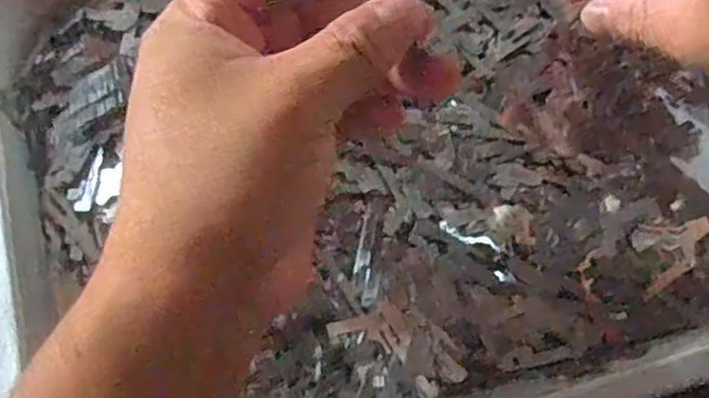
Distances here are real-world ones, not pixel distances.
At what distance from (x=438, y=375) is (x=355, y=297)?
46mm

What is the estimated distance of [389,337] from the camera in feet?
0.927

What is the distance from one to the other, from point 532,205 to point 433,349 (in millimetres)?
79

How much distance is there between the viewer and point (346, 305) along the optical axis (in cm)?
28.7

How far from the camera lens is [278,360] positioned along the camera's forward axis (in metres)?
0.281

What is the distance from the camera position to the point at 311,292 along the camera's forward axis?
11.36 inches

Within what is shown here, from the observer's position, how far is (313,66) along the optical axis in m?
0.203

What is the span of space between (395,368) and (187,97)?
5.57 inches

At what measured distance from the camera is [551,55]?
0.342 meters

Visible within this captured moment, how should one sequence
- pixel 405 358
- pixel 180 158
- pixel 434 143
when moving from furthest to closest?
pixel 434 143
pixel 405 358
pixel 180 158

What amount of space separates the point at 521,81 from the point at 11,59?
0.774ft

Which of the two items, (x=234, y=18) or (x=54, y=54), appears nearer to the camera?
(x=234, y=18)

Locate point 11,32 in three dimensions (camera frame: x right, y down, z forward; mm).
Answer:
(-156, -75, 318)

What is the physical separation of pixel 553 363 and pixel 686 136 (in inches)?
5.16

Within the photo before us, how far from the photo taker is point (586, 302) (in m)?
0.292

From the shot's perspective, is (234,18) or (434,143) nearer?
(234,18)

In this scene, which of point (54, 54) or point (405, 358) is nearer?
point (405, 358)

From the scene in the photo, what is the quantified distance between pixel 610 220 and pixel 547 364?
0.233 feet

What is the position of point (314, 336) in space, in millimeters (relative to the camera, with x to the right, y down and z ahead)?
(-17, 57, 285)

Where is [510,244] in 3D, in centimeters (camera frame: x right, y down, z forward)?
(6.7, 2.0, 30.1)

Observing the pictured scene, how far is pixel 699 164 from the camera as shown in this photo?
32.5 centimetres

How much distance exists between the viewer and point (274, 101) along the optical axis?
7.70 inches

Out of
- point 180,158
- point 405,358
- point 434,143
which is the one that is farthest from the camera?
point 434,143
